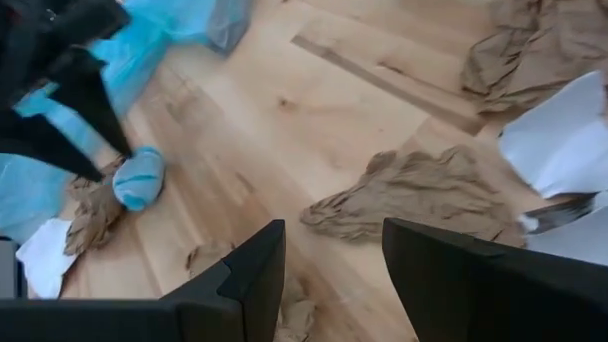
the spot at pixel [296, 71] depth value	11.4 in
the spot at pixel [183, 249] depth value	10.0 in
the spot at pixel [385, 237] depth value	4.2 in
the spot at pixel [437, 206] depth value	6.7 in
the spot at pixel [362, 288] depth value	7.0 in
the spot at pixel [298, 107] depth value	10.5 in
